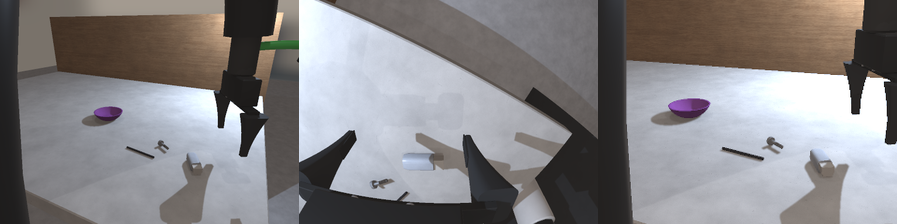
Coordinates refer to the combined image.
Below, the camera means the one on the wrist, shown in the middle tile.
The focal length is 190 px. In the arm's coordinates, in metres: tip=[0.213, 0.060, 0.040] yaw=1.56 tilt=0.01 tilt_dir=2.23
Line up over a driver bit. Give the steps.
Driver bit: at (402, 196)
Where the gripper would land: (414, 112)
Offset right in the image ≈ -0.032 m
Offset up in the image ≈ -0.160 m
Image right, in the arm's axes = (cos(yaw), sin(yaw)) = (cos(1.56), sin(1.56)) = (0.011, 1.000)
Image up, in the arm's axes = (-sin(yaw), cos(yaw)) = (-1.000, 0.011)
Move = offset right × image right + offset up × image up = -0.032 × (0.011, 1.000) + (-0.160) × (-1.000, 0.011) = (0.160, -0.034) m
Goal = tip + move = (0.213, 0.060) + (0.160, -0.034) = (0.373, 0.026) m
Distance to move = √(0.160² + (-0.034)²) = 0.164 m
Lined up before the move (within 0.02 m)? 0.164 ≥ 0.02, so no
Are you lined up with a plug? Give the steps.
Plug: at (422, 162)
Where the gripper would land: (414, 112)
Offset right in the image ≈ 0.011 m
Offset up in the image ≈ -0.064 m
Image right, in the arm's axes = (cos(yaw), sin(yaw)) = (cos(1.56), sin(1.56)) = (0.011, 1.000)
Image up, in the arm's axes = (-sin(yaw), cos(yaw)) = (-1.000, 0.011)
Move = offset right × image right + offset up × image up = 0.011 × (0.011, 1.000) + (-0.064) × (-1.000, 0.011) = (0.064, 0.010) m
Goal = tip + move = (0.213, 0.060) + (0.064, 0.010) = (0.277, 0.070) m
Distance to move = √(0.064² + 0.010²) = 0.065 m
Lined up (within 0.02 m)? 0.065 ≥ 0.02, so no
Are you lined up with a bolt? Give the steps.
Bolt: at (375, 183)
Where the gripper would land: (414, 112)
Offset right in the image ≈ -0.072 m
Offset up in the image ≈ -0.128 m
Image right, in the arm's axes = (cos(yaw), sin(yaw)) = (cos(1.56), sin(1.56)) = (0.011, 1.000)
Image up, in the arm's axes = (-sin(yaw), cos(yaw)) = (-1.000, 0.011)
Move = offset right × image right + offset up × image up = -0.072 × (0.011, 1.000) + (-0.128) × (-1.000, 0.011) = (0.127, -0.073) m
Goal = tip + move = (0.213, 0.060) + (0.127, -0.073) = (0.340, -0.013) m
Distance to move = √(0.127² + (-0.073)²) = 0.146 m
Lined up (within 0.02 m)? 0.146 ≥ 0.02, so no
